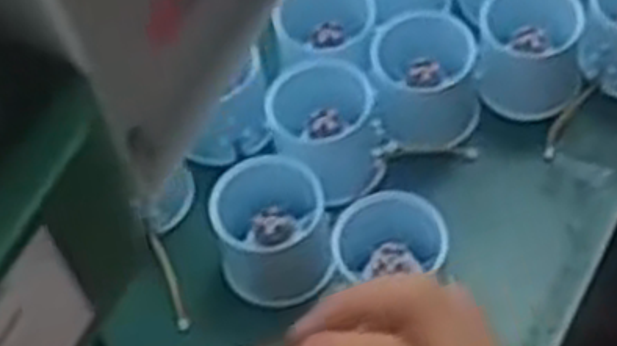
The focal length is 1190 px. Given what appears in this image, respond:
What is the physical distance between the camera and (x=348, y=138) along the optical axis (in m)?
0.590

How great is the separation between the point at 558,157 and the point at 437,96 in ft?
0.231

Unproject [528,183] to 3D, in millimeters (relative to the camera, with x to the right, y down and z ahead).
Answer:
(112, 5, 604)

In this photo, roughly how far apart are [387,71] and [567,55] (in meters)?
0.099

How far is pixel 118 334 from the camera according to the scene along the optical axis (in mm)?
568

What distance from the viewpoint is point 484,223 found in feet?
1.948

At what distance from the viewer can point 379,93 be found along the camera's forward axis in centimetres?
61.0

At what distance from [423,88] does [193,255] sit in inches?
5.65

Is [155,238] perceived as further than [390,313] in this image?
Yes

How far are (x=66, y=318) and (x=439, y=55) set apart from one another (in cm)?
41.9

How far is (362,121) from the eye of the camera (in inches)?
23.16

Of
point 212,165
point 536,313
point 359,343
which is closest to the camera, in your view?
point 359,343

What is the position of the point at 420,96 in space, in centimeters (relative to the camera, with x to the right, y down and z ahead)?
(5.7, -3.9, 61.0)

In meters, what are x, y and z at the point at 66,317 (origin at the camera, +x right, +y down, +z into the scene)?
(-0.043, 0.026, 0.215)

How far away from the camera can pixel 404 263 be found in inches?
21.55

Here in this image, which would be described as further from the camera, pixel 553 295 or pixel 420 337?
pixel 553 295

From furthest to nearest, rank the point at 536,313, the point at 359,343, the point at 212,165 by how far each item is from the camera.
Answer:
the point at 212,165
the point at 536,313
the point at 359,343

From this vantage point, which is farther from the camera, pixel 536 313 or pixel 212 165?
pixel 212 165

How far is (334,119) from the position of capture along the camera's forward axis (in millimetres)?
593

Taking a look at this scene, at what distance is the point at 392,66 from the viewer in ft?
1.998

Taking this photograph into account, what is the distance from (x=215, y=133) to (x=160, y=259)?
0.071 m

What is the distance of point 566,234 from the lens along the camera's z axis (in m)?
0.579

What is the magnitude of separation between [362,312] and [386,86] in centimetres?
22.1
